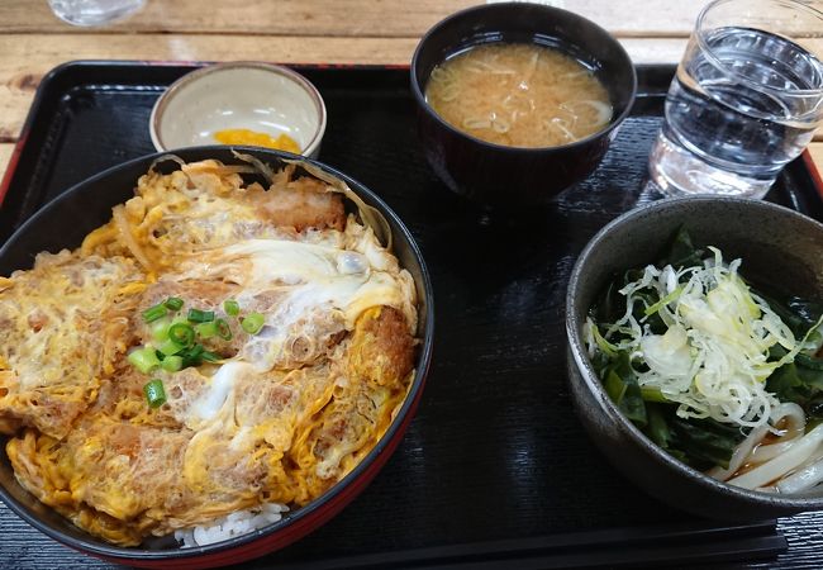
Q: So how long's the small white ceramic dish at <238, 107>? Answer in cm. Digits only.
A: 8.8
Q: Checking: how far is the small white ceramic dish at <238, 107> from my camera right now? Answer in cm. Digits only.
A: 48.8
